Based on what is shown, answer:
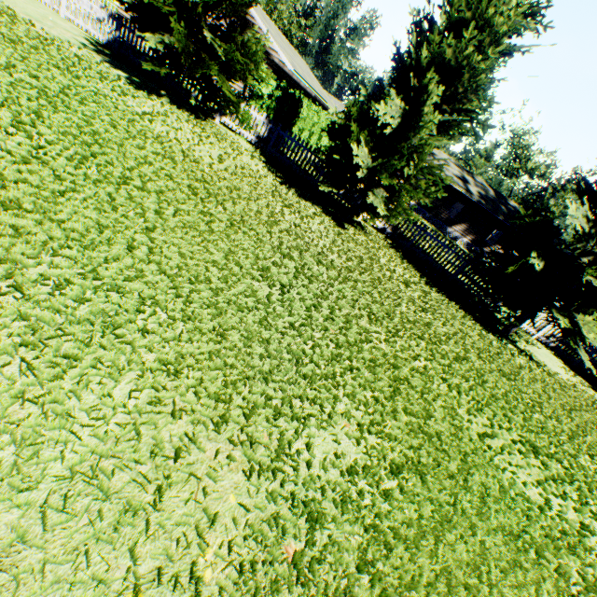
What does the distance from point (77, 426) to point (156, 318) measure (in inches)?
48.0

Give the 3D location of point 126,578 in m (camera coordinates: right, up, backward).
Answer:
(-0.94, -1.54, -1.63)

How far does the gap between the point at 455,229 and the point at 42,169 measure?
35.3m

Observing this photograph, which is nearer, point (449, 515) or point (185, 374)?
point (185, 374)

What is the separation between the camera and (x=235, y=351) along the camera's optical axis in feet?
10.9

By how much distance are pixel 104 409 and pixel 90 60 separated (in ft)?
39.4

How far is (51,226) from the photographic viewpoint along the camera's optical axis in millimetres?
3250

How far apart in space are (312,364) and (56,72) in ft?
29.1

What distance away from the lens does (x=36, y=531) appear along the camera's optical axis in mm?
1623

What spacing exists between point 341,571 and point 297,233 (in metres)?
6.26

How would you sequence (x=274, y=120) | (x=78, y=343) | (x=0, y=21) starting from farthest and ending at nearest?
(x=274, y=120) > (x=0, y=21) > (x=78, y=343)

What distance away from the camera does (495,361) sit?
788 centimetres

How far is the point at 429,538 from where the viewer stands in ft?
9.27

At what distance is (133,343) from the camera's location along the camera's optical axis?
273cm

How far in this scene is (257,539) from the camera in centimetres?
208

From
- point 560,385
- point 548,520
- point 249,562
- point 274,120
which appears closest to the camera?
point 249,562

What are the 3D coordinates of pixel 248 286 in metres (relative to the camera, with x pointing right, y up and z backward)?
(-0.74, 0.17, -4.40)

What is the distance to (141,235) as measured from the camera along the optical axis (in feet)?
13.0

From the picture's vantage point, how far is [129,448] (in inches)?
84.0

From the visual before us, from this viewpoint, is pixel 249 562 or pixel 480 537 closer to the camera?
pixel 249 562

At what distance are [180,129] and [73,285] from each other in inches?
310

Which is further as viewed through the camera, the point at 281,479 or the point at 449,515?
the point at 449,515

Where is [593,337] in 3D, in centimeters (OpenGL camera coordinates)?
(879, -115, -889)
